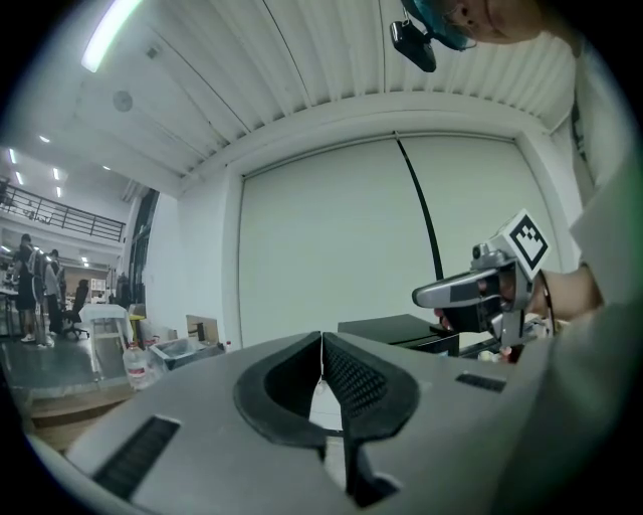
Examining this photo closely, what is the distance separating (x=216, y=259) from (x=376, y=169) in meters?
1.71

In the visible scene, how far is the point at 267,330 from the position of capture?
1.25 meters

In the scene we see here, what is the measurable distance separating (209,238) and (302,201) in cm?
104.0

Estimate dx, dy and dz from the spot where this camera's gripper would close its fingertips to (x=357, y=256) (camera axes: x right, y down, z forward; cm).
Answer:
(27.1, -6.1, 104.5)

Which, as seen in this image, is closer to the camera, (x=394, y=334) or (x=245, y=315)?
(x=394, y=334)

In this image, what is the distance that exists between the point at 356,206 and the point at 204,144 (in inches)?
76.43

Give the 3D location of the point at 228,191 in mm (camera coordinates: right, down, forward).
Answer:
(-1001, -719, 1418)

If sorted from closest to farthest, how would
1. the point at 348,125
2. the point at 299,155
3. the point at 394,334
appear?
the point at 394,334 < the point at 348,125 < the point at 299,155

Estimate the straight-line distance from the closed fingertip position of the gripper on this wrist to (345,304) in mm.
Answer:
1073

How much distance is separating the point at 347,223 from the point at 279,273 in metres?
0.71

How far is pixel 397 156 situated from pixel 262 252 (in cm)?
157.5

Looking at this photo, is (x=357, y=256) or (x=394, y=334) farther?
(x=357, y=256)

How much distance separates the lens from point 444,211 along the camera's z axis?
100.1cm

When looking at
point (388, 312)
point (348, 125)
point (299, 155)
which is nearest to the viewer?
point (388, 312)

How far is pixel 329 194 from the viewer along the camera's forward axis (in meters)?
1.29

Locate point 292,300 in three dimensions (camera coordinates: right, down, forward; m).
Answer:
(-0.237, 0.356, 1.235)

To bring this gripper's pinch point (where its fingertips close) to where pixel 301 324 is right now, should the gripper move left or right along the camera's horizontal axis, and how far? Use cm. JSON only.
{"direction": "left", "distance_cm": 16.6}

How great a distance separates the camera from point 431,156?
1085mm

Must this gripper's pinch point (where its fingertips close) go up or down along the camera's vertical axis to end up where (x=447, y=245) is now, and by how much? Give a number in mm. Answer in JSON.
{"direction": "up", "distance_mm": 146}

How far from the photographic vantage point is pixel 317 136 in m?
1.26

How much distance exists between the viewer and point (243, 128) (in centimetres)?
125.2

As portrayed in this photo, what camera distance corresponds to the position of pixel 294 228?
1329 millimetres

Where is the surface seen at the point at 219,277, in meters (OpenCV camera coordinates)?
(-0.935, 0.177, 1.241)

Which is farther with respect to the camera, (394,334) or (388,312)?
(388,312)

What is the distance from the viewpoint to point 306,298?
1207mm

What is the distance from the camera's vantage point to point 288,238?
52.30 inches

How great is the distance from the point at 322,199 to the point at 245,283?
1.07m
